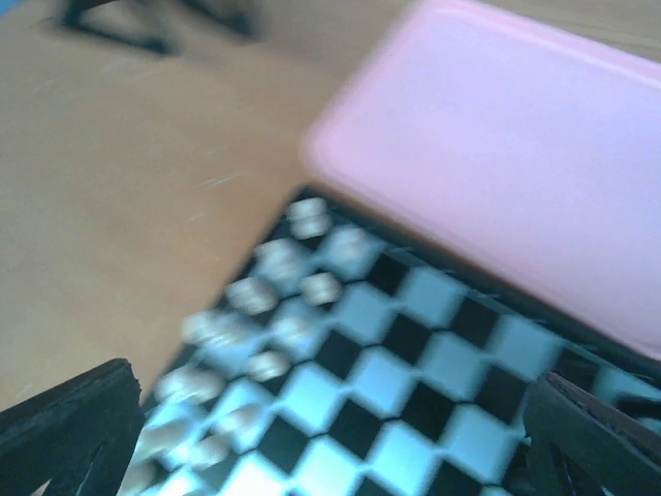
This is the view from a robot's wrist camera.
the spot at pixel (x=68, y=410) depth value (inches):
2.7
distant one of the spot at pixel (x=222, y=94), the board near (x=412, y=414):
spot at pixel (x=222, y=94)
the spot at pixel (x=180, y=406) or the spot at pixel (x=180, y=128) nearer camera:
spot at pixel (x=180, y=406)
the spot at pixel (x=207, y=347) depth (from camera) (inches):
10.8
